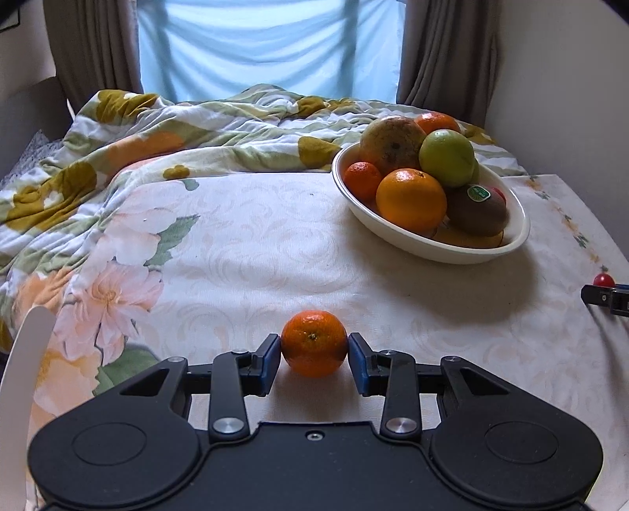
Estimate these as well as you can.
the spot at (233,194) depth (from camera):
27.6 centimetres
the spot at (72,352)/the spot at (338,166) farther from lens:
The spot at (338,166)
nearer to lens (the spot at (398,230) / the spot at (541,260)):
The spot at (398,230)
